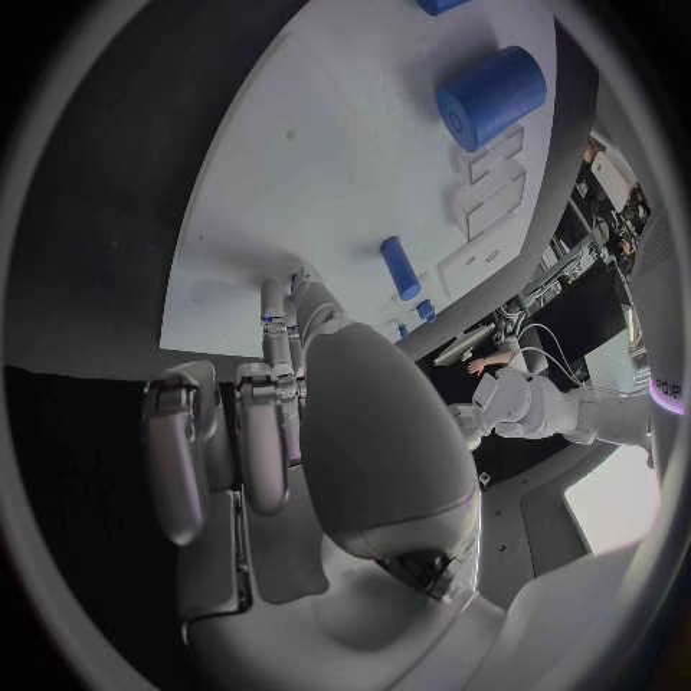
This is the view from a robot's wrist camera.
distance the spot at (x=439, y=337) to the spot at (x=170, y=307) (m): 0.638
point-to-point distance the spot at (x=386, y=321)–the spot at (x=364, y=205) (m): 0.193
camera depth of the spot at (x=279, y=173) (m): 0.076
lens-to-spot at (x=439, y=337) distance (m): 0.569
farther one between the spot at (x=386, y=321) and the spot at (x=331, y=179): spot at (x=386, y=321)
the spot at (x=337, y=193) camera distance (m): 0.096
